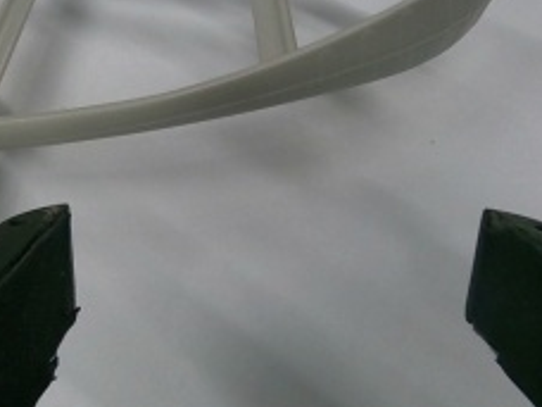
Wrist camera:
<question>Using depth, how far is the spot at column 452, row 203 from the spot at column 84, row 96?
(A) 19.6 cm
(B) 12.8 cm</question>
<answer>(B)</answer>
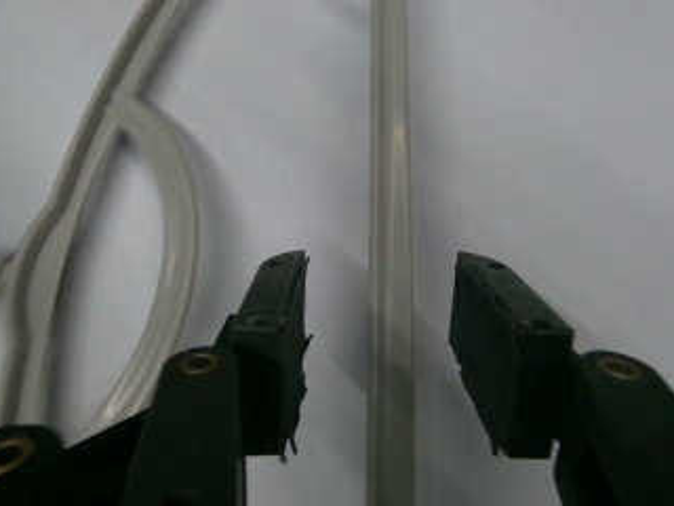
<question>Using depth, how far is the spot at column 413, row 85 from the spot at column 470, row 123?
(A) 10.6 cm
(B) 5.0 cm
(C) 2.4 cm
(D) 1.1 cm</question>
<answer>(C)</answer>
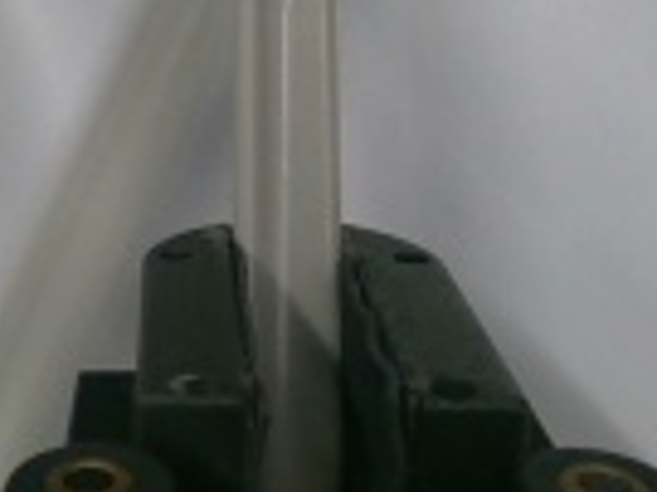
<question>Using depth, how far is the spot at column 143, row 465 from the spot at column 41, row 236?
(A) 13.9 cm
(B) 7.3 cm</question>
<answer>(B)</answer>
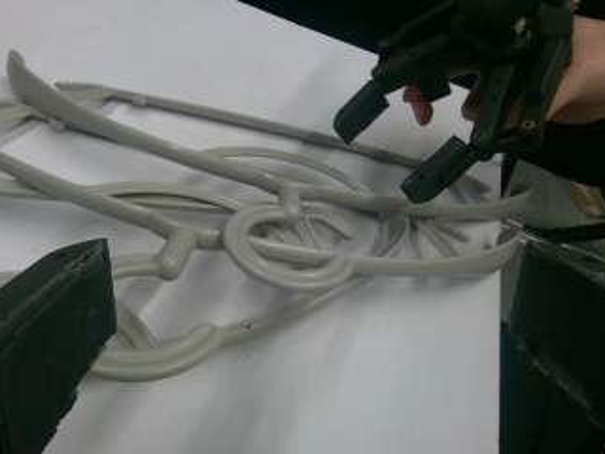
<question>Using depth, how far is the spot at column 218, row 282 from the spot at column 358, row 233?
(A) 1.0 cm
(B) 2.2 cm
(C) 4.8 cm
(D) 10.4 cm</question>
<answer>(D)</answer>
